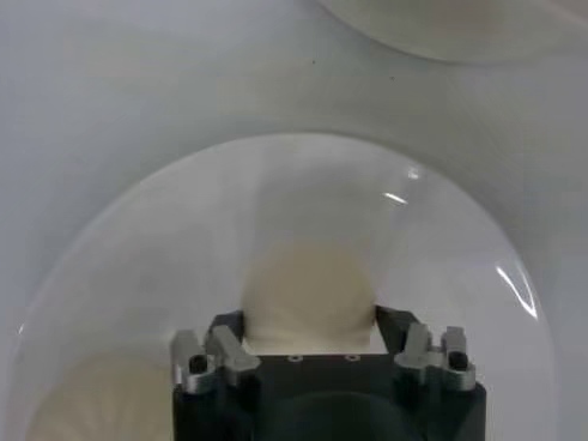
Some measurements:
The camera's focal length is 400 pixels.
distance from camera to the spot at pixel (522, 158)? (Unit: centimeters)
=> 26.2 centimeters
what depth is the spot at pixel (283, 43) at
(Unit: centimeters)
=> 24.2 centimeters
Quick check: how far is the spot at pixel (486, 308) from the spot at pixel (522, 158)? (Unit: centimeters)
=> 10.4 centimeters
What's the distance between the spot at pixel (109, 114) and the spot at pixel (283, 43)? (Unit: centimeters)
=> 11.1 centimeters
I'm checking: the spot at pixel (486, 308) further than 11 centimeters from the camera?
=> yep
How far back from the lens is the spot at pixel (109, 114)? (Unit: centimeters)
=> 22.8 centimeters
What distance is there between the spot at pixel (126, 164) and the spot at pixel (115, 108)? (Unit: centimeters)
=> 3.3 centimeters
